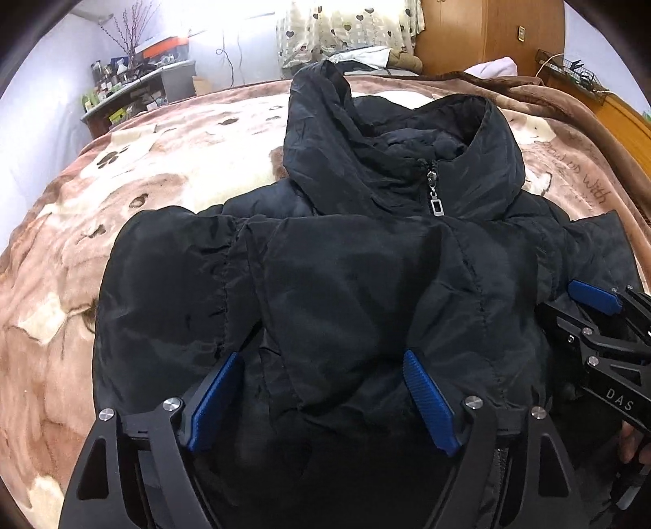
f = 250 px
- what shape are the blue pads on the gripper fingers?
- long, narrow strips
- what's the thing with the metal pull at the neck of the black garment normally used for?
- it's a zip, used for fastening and opening the garment.
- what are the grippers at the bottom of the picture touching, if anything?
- they look to be touching the black jacket lying on the bed.
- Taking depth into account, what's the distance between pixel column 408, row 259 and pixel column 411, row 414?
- 0.069 metres.
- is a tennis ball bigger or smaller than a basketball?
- a tennis ball is much smaller than a basketball.
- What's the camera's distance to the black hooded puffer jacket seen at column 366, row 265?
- 0.106 metres.
